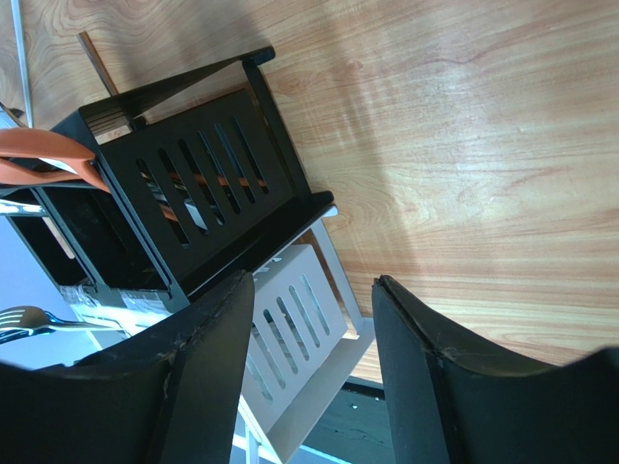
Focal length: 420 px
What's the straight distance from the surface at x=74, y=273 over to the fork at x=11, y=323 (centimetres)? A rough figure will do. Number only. 5
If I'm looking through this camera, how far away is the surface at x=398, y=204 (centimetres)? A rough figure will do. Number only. 26
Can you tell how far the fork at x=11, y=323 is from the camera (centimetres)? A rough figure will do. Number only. 30
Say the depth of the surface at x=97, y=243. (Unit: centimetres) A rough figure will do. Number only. 25
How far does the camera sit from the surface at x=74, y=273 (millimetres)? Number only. 322
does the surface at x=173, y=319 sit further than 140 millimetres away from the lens No.
